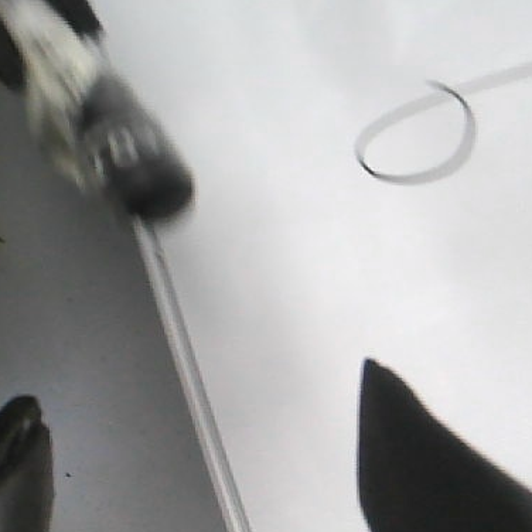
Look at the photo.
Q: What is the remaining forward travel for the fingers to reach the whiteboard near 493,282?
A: That'd be 19.0 centimeters.
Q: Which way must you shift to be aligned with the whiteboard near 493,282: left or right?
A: Looks like right.
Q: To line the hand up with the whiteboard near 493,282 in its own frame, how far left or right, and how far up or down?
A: It's 12.8 centimeters to the right and 5.1 centimeters down in the gripper's frame.
